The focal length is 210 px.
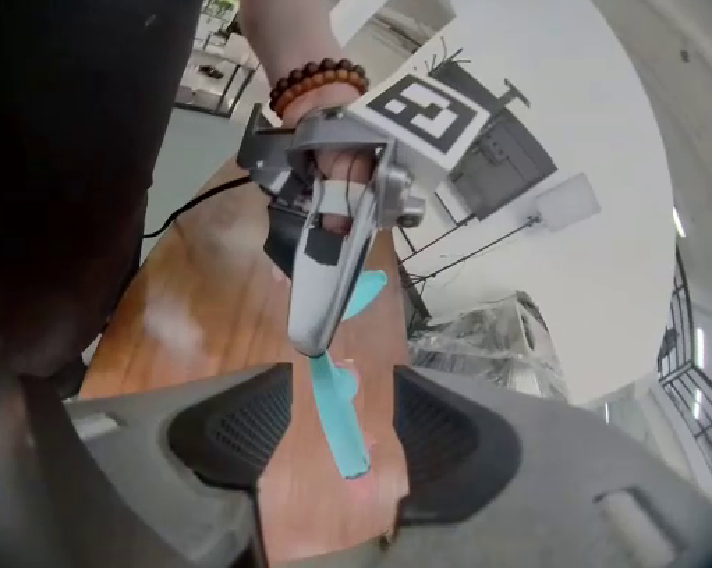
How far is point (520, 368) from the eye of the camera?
1.378 feet

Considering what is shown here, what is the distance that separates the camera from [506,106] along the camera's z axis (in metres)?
1.00

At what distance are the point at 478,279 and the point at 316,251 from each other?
1.74 metres

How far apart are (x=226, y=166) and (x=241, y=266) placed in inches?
9.51

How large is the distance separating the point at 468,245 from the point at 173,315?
1.74 metres

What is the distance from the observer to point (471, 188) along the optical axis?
129.0 centimetres

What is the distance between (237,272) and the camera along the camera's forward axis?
31.1 centimetres

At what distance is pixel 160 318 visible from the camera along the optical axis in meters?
0.21

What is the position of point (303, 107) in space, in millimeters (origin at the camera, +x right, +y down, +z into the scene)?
(-40, -136, 128)

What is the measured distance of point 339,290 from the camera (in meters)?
0.10

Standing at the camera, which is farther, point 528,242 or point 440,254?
point 440,254

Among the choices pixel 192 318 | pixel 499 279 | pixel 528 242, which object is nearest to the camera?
pixel 192 318

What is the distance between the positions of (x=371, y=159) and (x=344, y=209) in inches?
1.39

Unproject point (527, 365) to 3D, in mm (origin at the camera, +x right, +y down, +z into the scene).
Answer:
(395, 197, 410)

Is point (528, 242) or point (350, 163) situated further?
point (528, 242)

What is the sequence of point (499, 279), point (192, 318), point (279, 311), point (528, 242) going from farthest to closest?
point (499, 279), point (528, 242), point (279, 311), point (192, 318)

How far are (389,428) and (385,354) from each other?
0.523 ft

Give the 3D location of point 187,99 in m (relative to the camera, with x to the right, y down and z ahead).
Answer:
(-1.468, -1.582, 1.097)

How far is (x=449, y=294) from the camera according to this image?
1.72 m

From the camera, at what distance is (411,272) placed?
73.32 inches

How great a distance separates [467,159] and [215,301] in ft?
5.37

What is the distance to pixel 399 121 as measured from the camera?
0.10m

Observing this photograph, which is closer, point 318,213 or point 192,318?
point 318,213
